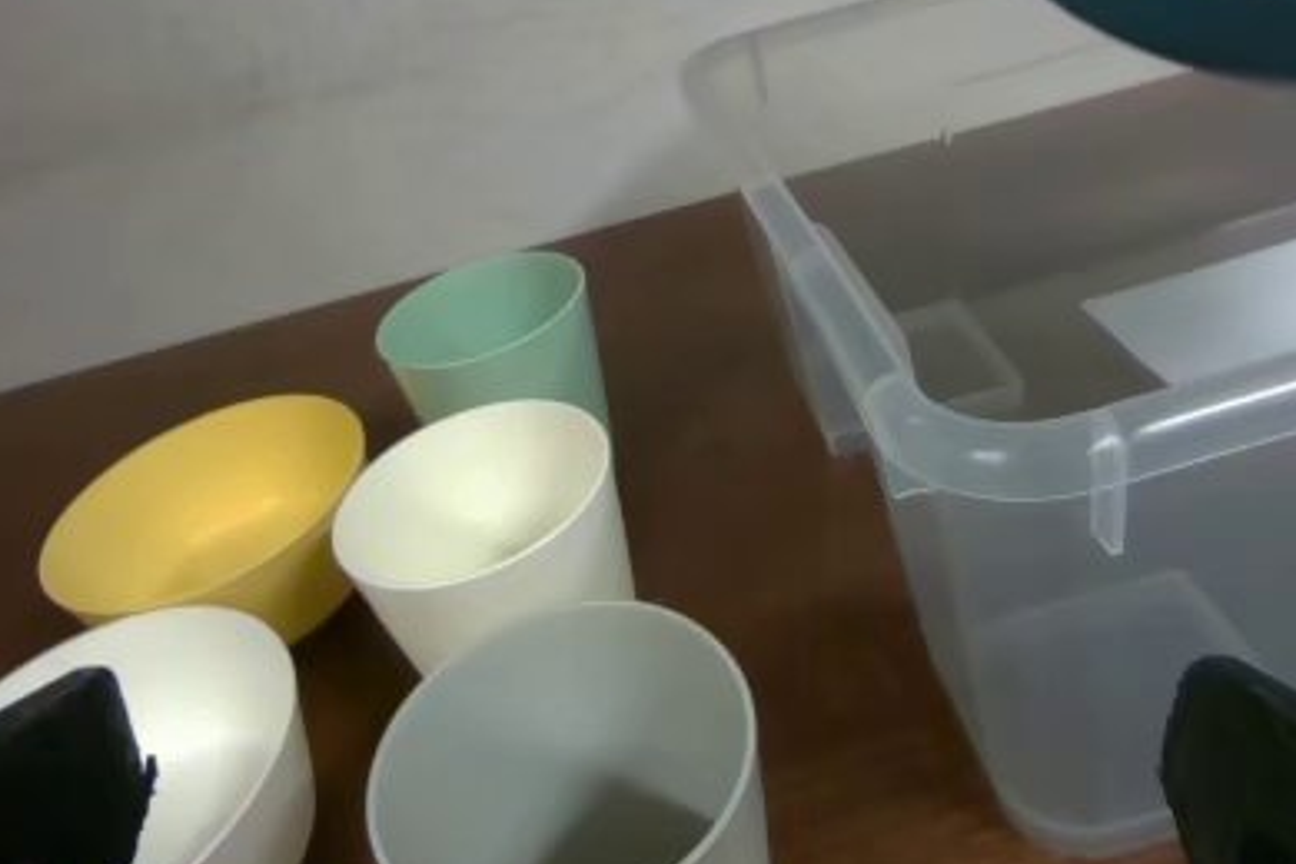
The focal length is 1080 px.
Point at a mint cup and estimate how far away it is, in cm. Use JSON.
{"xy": [516, 300], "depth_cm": 39.8}
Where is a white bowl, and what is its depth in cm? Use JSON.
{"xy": [201, 659], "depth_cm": 32.6}
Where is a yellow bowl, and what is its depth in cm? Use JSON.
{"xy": [191, 526], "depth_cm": 42.9}
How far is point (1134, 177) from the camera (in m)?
0.442
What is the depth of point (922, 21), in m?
0.400
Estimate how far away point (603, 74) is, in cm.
58.4
